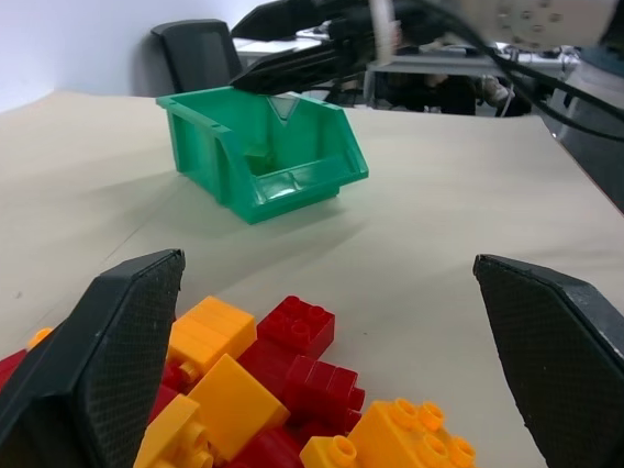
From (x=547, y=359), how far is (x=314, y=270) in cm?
22.2

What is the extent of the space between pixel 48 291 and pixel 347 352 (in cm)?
19.1

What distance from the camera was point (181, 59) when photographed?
0.951 m

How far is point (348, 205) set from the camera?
38.1 centimetres

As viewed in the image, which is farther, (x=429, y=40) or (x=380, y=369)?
(x=429, y=40)

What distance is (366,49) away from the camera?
30.7 centimetres

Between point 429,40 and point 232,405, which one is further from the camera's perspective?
point 429,40

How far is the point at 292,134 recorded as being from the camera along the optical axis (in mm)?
406

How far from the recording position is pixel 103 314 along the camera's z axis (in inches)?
2.55

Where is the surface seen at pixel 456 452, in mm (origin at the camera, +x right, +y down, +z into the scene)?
(45, 69, 135)

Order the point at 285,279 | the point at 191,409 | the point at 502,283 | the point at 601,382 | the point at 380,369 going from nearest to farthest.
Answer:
1. the point at 601,382
2. the point at 502,283
3. the point at 191,409
4. the point at 380,369
5. the point at 285,279

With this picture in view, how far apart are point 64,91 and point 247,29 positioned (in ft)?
1.848

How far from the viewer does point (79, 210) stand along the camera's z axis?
363mm

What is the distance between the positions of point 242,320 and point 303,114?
0.239m

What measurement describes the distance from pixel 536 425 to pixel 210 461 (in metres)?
0.104

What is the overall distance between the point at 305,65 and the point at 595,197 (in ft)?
0.987

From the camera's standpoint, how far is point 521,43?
0.307m

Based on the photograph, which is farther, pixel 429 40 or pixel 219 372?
pixel 429 40

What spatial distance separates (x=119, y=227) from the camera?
34.0 centimetres

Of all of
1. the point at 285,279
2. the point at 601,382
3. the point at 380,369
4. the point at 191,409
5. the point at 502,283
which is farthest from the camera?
the point at 285,279

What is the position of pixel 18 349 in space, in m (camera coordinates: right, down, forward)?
(-0.154, 0.061, 0.220)

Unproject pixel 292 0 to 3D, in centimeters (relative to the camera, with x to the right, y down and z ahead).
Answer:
(-1.4, -16.8, 31.1)

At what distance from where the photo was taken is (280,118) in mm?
415
